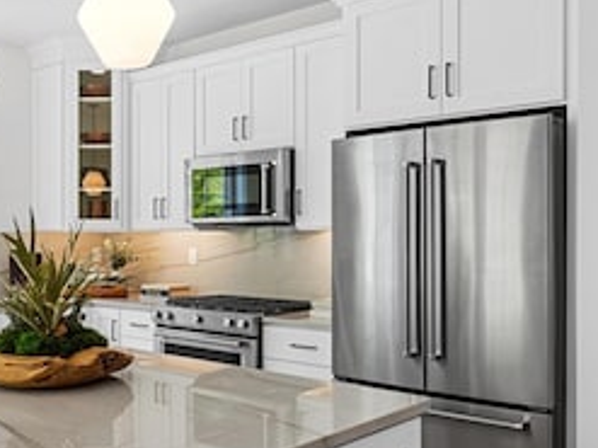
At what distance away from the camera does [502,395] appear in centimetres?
306

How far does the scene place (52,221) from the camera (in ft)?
16.0

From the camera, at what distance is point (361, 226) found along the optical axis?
341 cm

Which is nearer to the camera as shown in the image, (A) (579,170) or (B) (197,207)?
(A) (579,170)

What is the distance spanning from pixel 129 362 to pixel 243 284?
2680mm

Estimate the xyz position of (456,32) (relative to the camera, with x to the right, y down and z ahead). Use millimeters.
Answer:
(593, -759, 3329)

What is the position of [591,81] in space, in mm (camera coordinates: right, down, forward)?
(968, -487, 2976)

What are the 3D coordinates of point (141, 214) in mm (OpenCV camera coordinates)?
(-1002, -63, 4822)

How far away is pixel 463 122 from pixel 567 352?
37.7 inches

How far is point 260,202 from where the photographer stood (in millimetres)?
4161

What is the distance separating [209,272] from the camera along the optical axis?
497 centimetres

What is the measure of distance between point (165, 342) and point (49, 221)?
1.35 m

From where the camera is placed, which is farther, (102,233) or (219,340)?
(102,233)

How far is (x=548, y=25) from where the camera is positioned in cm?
313

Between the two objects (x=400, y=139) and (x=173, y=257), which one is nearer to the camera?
(x=400, y=139)

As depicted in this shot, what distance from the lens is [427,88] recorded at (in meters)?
3.39

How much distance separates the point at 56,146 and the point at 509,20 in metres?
2.87

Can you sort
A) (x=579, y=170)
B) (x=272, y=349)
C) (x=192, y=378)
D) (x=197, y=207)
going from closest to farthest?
(x=192, y=378), (x=579, y=170), (x=272, y=349), (x=197, y=207)

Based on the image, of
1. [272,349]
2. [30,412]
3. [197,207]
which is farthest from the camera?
[197,207]

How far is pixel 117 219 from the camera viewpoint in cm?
486

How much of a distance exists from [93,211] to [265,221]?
4.30 feet

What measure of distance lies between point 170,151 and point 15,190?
113 cm

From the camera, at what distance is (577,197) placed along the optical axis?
9.87ft
